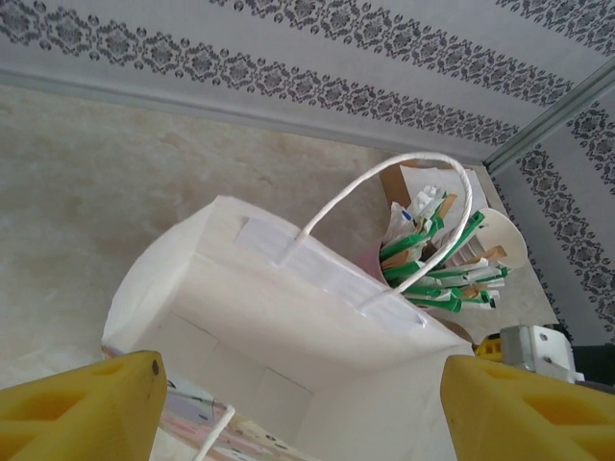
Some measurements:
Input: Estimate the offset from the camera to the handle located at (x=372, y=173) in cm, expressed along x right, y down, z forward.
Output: (4.8, -4.1, 25.6)
